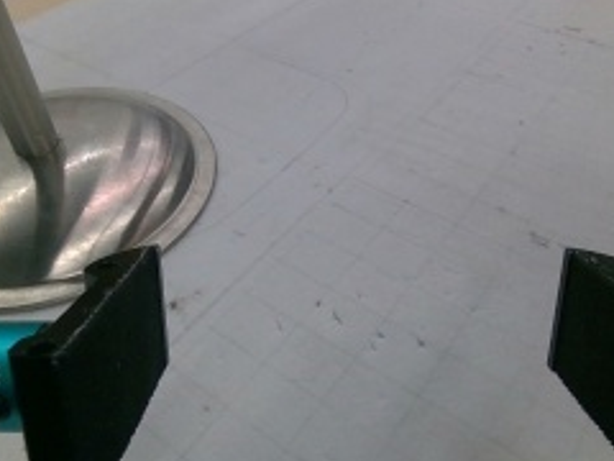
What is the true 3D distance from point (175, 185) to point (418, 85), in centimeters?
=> Somewhere around 15.1 centimeters.
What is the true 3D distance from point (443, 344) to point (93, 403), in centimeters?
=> Somewhere around 14.1 centimeters.
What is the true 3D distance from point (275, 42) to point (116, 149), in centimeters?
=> Somewhere around 13.7 centimeters.
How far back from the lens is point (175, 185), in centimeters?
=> Roughly 24.6 centimeters.
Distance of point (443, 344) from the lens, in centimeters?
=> Roughly 19.2 centimeters.
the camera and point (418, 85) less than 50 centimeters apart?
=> Yes.
